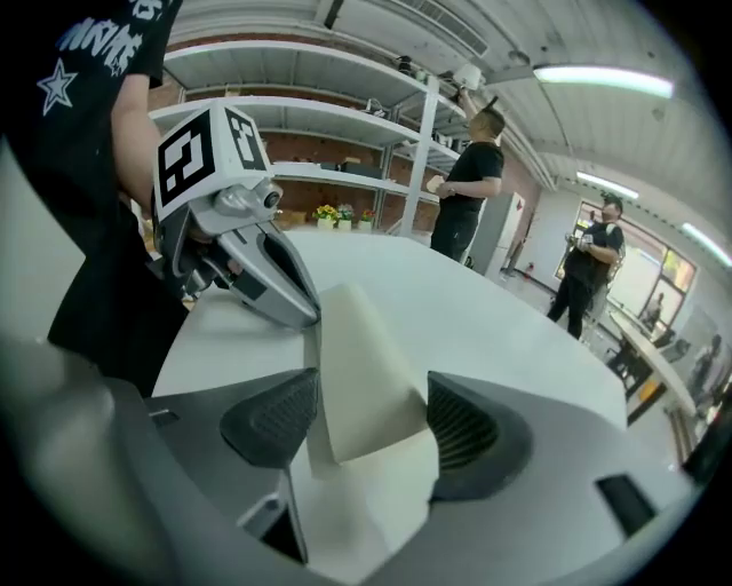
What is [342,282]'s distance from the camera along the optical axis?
0.288 m

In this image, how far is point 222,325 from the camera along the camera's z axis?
0.157m

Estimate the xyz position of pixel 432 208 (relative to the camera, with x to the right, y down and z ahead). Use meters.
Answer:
(0.898, -1.123, 2.191)

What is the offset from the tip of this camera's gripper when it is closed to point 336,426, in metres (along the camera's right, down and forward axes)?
(-0.013, 0.035, -0.013)

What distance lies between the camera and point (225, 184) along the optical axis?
3.44 inches

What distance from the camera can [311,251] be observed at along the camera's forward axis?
399 mm

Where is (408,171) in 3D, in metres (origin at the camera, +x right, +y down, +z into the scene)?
(0.483, -1.406, 1.787)

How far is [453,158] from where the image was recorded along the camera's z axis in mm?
1234

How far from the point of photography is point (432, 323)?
8.88 inches

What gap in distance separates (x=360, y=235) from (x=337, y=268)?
32.0cm

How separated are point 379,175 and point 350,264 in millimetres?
1083

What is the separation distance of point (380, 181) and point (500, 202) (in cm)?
216.9

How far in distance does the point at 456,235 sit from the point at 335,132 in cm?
132.4

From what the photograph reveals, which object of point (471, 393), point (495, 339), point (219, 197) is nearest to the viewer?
point (471, 393)

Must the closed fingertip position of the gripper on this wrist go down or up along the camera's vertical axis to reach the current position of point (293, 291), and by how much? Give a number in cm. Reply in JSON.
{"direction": "up", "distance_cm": 5.2}

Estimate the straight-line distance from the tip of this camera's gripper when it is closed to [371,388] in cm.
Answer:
1.7

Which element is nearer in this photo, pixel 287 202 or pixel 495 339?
pixel 495 339

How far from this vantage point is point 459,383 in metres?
0.070

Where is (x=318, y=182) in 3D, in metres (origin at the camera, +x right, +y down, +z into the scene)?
(-0.474, -1.027, 1.469)

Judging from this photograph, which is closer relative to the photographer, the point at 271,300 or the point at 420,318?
the point at 271,300

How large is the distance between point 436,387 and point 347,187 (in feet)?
6.185

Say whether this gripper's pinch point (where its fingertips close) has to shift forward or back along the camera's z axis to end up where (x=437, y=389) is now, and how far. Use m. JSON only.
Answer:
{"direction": "back", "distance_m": 0.028}

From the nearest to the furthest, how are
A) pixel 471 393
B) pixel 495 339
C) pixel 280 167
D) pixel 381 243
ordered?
pixel 471 393 → pixel 495 339 → pixel 381 243 → pixel 280 167

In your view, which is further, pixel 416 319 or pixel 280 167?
pixel 280 167

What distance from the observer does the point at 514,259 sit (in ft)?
11.078

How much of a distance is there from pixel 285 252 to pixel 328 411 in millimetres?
148

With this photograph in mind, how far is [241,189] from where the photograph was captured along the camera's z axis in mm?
104
